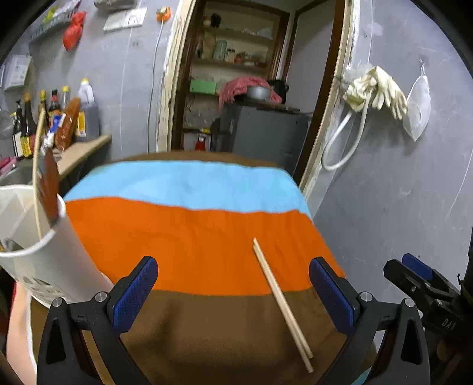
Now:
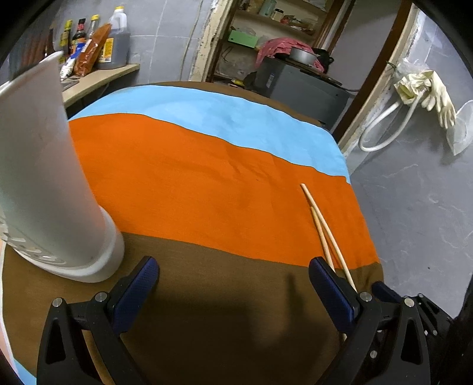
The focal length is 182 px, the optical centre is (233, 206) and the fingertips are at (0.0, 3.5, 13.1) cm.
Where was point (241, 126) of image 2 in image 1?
[197, 189]
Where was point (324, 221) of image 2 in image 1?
[269, 260]
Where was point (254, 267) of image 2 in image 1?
[210, 302]
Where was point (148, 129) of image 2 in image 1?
[124, 209]
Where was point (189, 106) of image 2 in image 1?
[153, 180]
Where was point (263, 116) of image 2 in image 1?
[216, 174]
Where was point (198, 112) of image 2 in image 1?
[160, 185]
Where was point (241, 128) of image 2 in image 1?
[197, 191]
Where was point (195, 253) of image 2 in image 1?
[166, 296]
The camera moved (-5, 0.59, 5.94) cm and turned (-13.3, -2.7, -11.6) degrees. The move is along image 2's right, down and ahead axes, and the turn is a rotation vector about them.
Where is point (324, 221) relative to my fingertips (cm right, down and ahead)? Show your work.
Match in image 1: (269, 260)
Lens distortion: too large to triangulate
Depth ≈ 18.9 cm
Right of the camera ≈ 10.3 cm
Down from the camera ≈ 1.8 cm
From the fingertips = (right, down, depth) - fingertips = (10.3, 1.8, 18.9) - (0.0, 3.5, 13.1) = (10.3, -1.7, 5.8) cm
Would closing now pinch that exact spot? no
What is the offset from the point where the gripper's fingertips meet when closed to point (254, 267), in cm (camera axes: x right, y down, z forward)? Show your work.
Match in image 1: (210, 302)
Lens distortion: too large to triangulate
Depth ≈ 13.9 cm
Right of the camera ≈ 1.6 cm
Down from the camera ≈ 4.9 cm
From the fingertips = (right, down, depth) - fingertips = (1.6, 4.9, 13.9) - (0.0, 3.5, 13.1) = (1.6, 1.4, 0.8) cm
Would closing now pinch that exact spot? maybe
